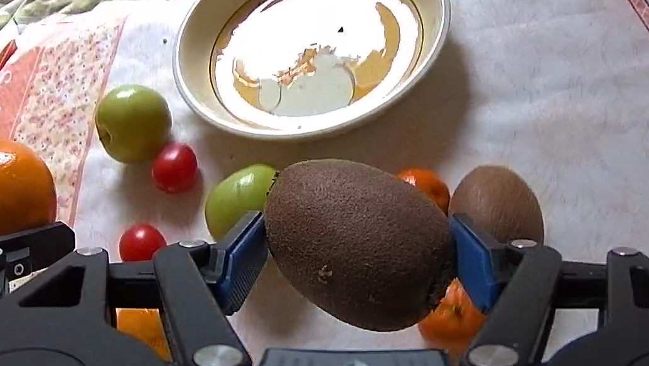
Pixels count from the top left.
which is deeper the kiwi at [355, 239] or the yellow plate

the yellow plate

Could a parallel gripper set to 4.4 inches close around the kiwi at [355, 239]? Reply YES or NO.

YES

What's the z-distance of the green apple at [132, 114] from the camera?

about 11.2 inches

